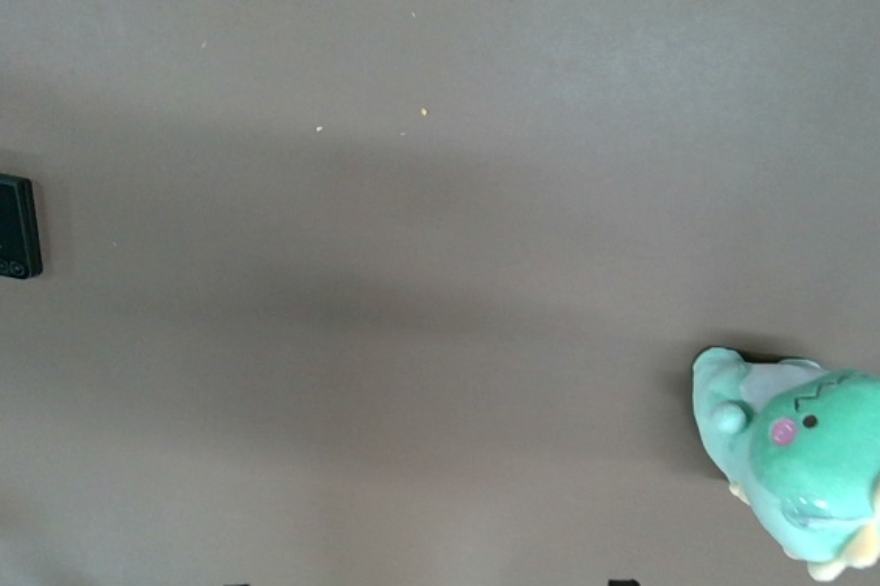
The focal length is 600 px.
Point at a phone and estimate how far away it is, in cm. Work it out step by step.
Pixel: (6, 224)
Edge pixels: (6, 175), (6, 276)
Apparent size = 276 - 175 = 101 px
Physical size ≈ 8.5 cm
Distance = focal length * physical size / apparent size = 600 * 8.5 / 101 = 50.5 cm
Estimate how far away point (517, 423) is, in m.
0.539
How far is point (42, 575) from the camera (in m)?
0.675
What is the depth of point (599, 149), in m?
0.439
